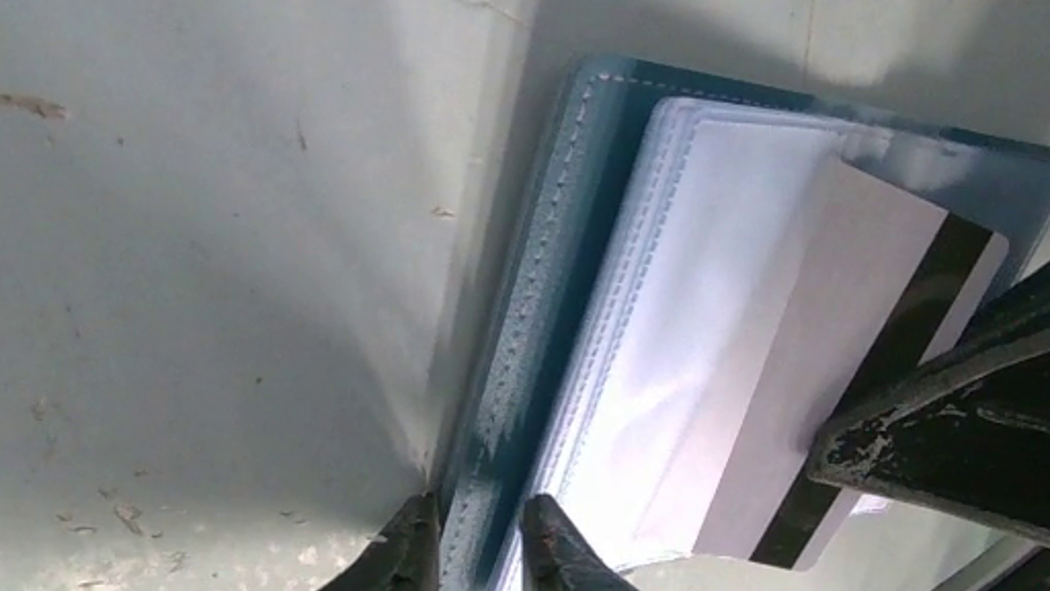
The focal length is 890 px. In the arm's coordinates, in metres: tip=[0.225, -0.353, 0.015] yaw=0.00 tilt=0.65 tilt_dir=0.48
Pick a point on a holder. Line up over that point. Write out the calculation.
Holder: at (540, 321)
Spot straight below the gripper: (462, 505)
Offset right in the image ≈ 0.014 m
Offset up in the image ≈ 0.032 m
Image right, in the arm's axes = (cos(yaw), sin(yaw)) = (cos(0.00), sin(0.00)) = (1.000, 0.000)
Image up, in the arm's axes = (-sin(yaw), cos(yaw)) = (0.000, 1.000)
Move = offset right × image right + offset up × image up = 0.014 × (1.000, 0.000) + 0.032 × (0.000, 1.000) = (0.014, 0.032) m
New position = tip + move = (0.225, -0.353) + (0.014, 0.032) = (0.239, -0.321) m
Length of the move = √(0.014² + 0.032²) = 0.035 m
Lined up before moving (within 0.02 m)? 0.035 ≥ 0.02, so no
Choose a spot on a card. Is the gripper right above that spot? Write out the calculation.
Card: at (862, 321)
Spot straight below the gripper: (462, 505)
Offset right in the image ≈ 0.091 m
Offset up in the image ≈ 0.013 m
Image right, in the arm's axes = (cos(yaw), sin(yaw)) = (cos(0.00), sin(0.00)) = (1.000, 0.000)
Image up, in the arm's axes = (-sin(yaw), cos(yaw)) = (0.000, 1.000)
Move = offset right × image right + offset up × image up = 0.091 × (1.000, 0.000) + 0.013 × (0.000, 1.000) = (0.091, 0.013) m
New position = tip + move = (0.225, -0.353) + (0.091, 0.013) = (0.316, -0.340) m
Length of the move = √(0.091² + 0.013²) = 0.092 m
Lined up (within 0.02 m)? 0.092 ≥ 0.02, so no
